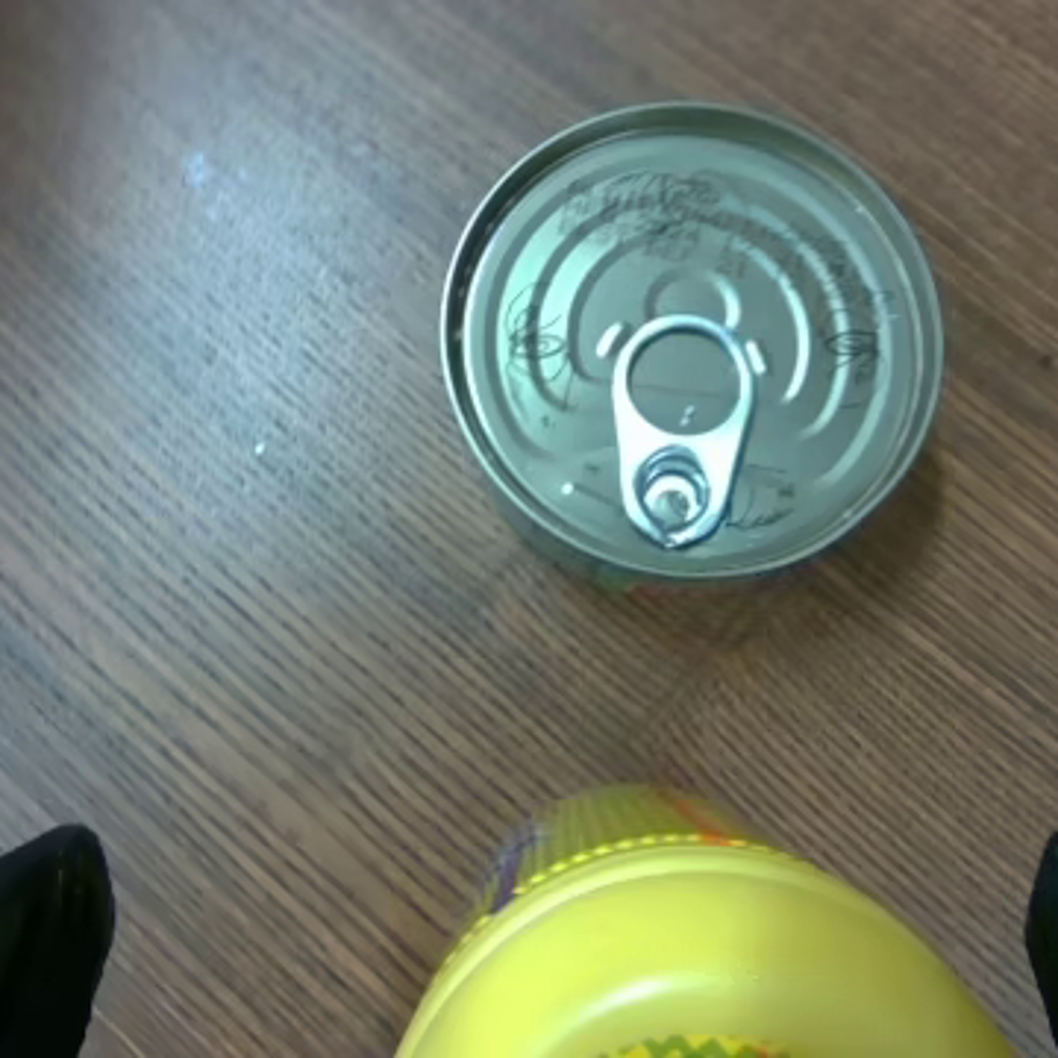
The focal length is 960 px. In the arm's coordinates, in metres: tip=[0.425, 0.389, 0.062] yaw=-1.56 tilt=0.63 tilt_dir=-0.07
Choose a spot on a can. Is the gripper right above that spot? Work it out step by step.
Can: pixel (692, 339)
Spot straight below the gripper: (568, 876)
Offset right in the image ≈ 0.021 m
Offset up in the image ≈ 0.073 m
Image right, in the arm's axes = (cos(yaw), sin(yaw)) = (cos(-1.56), sin(-1.56)) = (0.011, -1.000)
Image up, in the arm's axes = (-sin(yaw), cos(yaw)) = (1.000, 0.011)
Move = offset right × image right + offset up × image up = 0.021 × (0.011, -1.000) + 0.073 × (1.000, 0.011) = (0.073, -0.020) m
New position = tip + move = (0.425, 0.389) + (0.073, -0.020) = (0.498, 0.369) m
Length of the move = √(0.073² + (-0.020)²) = 0.076 m
Lined up (within 0.02 m)? 0.076 ≥ 0.02, so no
